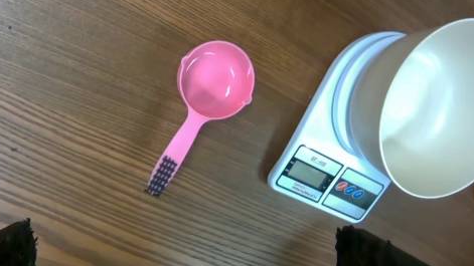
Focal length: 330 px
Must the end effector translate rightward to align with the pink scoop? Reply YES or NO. YES
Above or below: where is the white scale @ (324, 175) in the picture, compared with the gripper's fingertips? above
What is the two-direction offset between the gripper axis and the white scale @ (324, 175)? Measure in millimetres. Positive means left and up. -152, -144
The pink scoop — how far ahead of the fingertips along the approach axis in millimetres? 251
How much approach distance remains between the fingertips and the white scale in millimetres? 244
